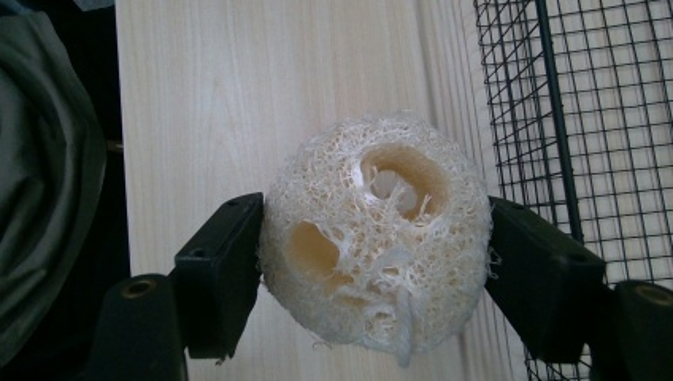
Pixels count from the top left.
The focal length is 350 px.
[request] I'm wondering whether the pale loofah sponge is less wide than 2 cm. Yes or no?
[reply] no
